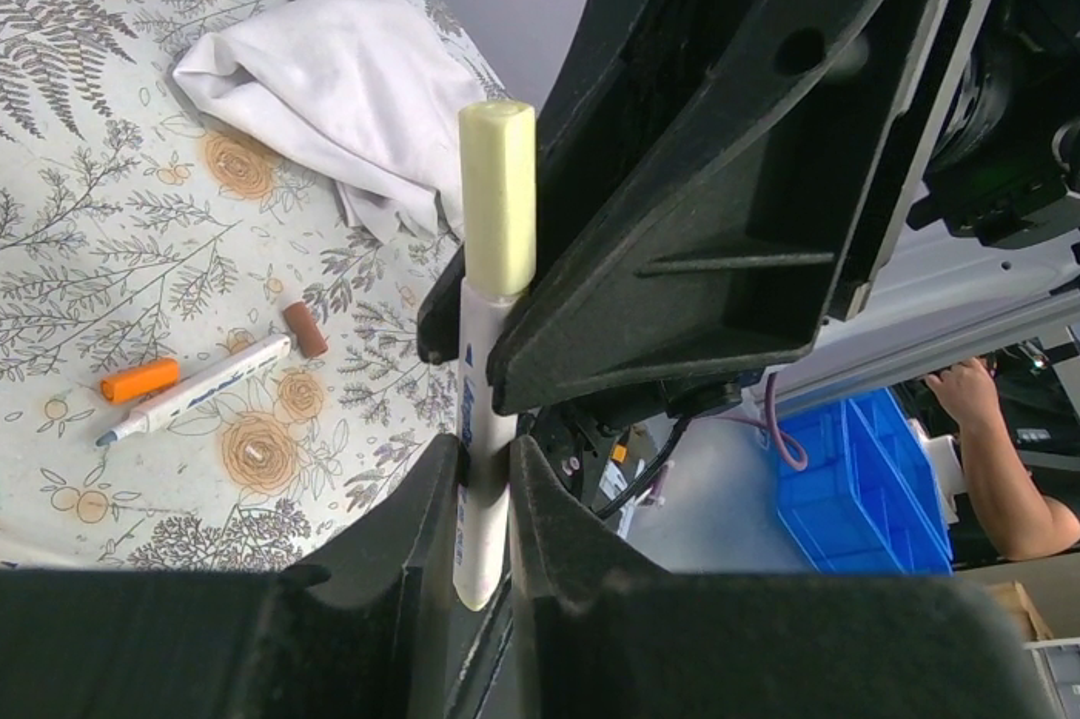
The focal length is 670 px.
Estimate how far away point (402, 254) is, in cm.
45.6
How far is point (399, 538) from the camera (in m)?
0.09
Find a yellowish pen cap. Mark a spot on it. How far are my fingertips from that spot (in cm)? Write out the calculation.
Where the fingertips would meet: pixel (482, 449), depth ~ 14.9 cm
Yellowish pen cap: pixel (498, 123), depth ~ 9.8 cm
Ahead = object depth - fingertip depth = 9.8 - 14.9 = -5.1 cm
Right of the fingertips ~ 0.3 cm
Down from the fingertips ~ -5.5 cm
Total distance = sqrt(ahead**2 + right**2 + down**2) = sqrt((-5.1)**2 + 0.3**2 + (-5.5)**2) = 7.5 cm
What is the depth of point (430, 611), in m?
0.08
